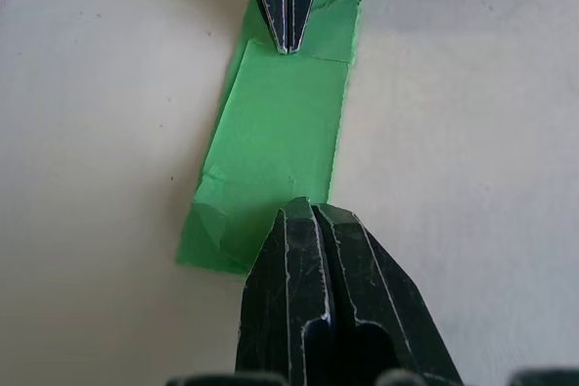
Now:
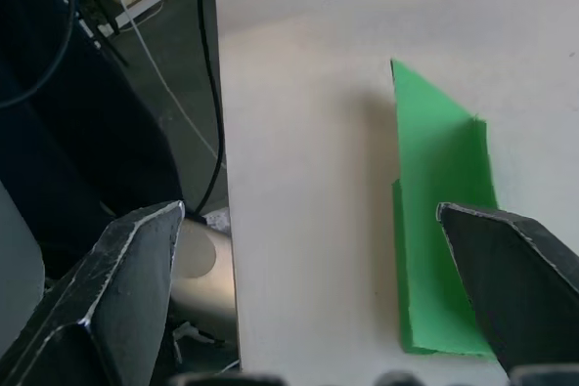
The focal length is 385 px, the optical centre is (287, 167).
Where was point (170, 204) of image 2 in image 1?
on the gripper
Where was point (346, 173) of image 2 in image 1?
[182, 4]
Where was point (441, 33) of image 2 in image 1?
out of view
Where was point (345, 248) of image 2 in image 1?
[146, 106]
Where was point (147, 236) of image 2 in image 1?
on the gripper
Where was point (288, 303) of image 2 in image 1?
[35, 170]
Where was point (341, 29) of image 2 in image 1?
out of view
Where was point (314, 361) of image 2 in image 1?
[49, 256]
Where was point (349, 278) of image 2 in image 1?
[138, 147]
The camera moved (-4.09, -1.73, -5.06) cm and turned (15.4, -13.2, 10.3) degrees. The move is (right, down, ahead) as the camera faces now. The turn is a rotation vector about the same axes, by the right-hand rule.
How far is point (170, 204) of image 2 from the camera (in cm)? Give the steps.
In image 1: it moves with the camera, so can't triangulate
Depth ≈ 10.0 cm
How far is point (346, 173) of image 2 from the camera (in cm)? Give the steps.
In image 1: (182, 4)
Lens distortion: small
Corrected for the turn = (182, 4) rotated by (-15.4, 13.2, -10.3) degrees = (261, 131)
Disparity in x = 261 - 346 = -85 px
Pixels from centre = 261 - 287 = -26 px
Depth = (focal length × move right - pixels from centre × move ahead) / disparity = (385 × (-4.09) - (-26) × (-5.06)) / (-85) = (-1574.65 - 131.56) / (-85) = -1706.21 / (-85) = 20.1 cm
